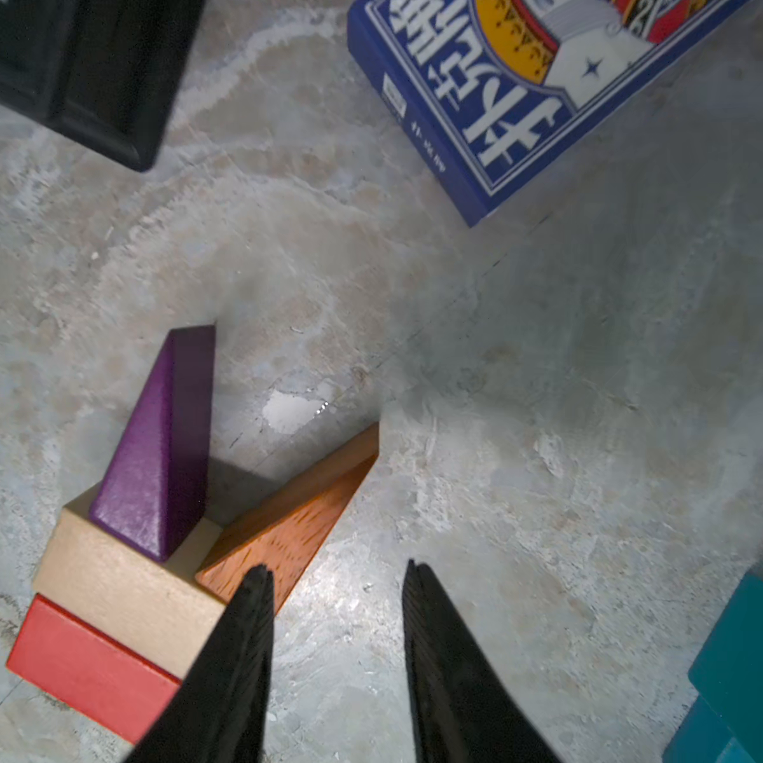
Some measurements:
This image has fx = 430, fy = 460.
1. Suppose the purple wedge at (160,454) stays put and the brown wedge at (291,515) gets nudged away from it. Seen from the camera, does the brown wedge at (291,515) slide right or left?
right
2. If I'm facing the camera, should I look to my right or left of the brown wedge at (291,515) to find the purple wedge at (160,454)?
right
